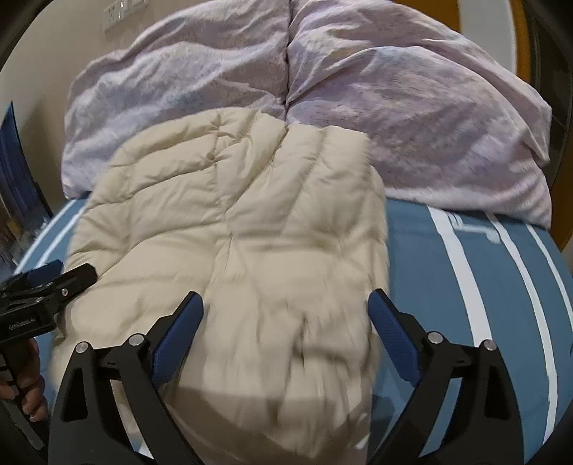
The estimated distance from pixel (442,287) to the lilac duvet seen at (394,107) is 220mm.
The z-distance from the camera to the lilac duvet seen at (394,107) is 222mm.
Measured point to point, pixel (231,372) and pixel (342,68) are 325mm apart.
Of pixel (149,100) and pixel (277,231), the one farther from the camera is pixel (149,100).
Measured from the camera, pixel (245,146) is 167mm away.
